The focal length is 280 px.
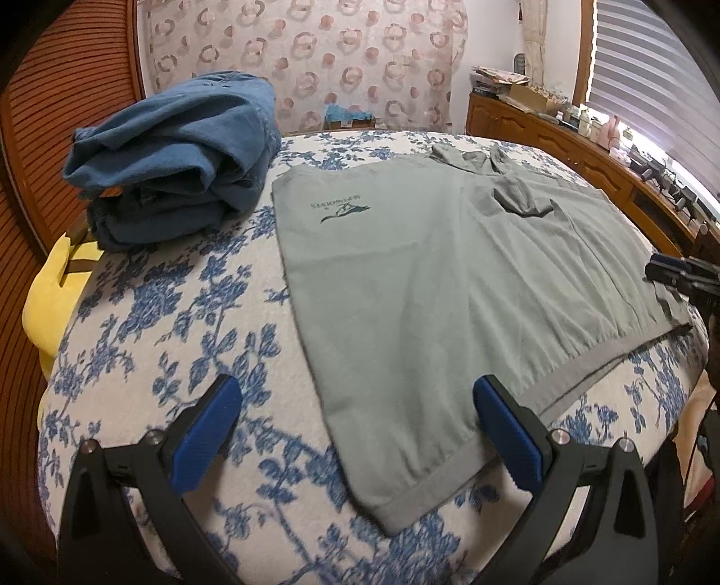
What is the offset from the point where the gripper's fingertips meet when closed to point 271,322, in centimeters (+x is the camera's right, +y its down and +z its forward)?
(-4.4, -2.3, 0.7)

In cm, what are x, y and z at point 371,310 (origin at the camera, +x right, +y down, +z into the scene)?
(0.7, 0.6, 14.3)

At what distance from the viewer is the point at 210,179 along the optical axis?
146 mm

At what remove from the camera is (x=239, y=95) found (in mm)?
148

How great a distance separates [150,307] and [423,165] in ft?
0.941

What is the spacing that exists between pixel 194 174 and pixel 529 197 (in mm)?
278

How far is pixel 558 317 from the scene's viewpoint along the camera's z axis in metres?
0.141

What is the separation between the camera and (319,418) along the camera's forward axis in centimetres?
10.6

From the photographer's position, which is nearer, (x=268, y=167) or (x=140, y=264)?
(x=140, y=264)

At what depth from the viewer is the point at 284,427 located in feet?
0.336

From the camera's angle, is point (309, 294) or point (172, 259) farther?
point (172, 259)

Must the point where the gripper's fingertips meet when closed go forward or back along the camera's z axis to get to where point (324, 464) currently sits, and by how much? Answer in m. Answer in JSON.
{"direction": "back", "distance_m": 0.037}

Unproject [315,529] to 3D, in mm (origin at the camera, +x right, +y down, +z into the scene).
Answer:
(-16, 85, 75)

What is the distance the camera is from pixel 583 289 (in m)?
0.154

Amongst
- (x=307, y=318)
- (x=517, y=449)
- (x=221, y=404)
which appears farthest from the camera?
(x=307, y=318)

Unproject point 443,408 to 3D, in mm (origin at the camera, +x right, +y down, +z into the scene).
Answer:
(36, 47, 108)

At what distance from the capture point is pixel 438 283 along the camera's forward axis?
157mm

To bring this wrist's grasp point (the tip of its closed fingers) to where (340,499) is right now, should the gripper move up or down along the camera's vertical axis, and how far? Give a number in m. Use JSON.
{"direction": "down", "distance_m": 0.041}

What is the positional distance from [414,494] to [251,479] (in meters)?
0.063

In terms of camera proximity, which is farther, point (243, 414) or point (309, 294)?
point (309, 294)

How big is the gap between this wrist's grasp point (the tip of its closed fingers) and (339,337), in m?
0.018

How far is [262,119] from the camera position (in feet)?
0.570

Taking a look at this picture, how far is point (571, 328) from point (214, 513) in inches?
8.30

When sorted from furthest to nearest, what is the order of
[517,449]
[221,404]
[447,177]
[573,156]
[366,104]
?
[366,104] > [573,156] > [447,177] > [221,404] > [517,449]

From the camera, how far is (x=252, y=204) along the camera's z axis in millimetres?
214

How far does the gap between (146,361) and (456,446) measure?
0.159m

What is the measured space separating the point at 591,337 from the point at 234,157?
0.856 ft
